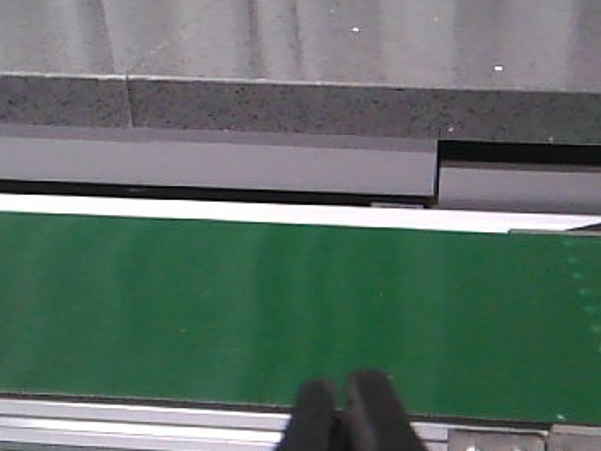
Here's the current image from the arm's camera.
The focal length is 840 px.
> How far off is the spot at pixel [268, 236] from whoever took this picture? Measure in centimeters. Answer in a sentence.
From the viewpoint of this photo, the spot at pixel [268, 236] is 42.5 centimeters away.
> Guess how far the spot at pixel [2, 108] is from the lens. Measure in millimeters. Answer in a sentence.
Seen from the camera, the spot at pixel [2, 108] lies at a depth of 620 millimeters.
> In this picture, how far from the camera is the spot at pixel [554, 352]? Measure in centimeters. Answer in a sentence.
The depth of the spot at pixel [554, 352] is 33.1 centimeters.
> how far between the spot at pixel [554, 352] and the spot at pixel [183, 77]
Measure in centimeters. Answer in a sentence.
distance from the spot at pixel [554, 352] to the spot at pixel [183, 77] is roughly 35.8 centimeters
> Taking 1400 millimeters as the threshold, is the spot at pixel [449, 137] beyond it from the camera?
no
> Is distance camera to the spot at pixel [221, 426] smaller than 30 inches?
yes
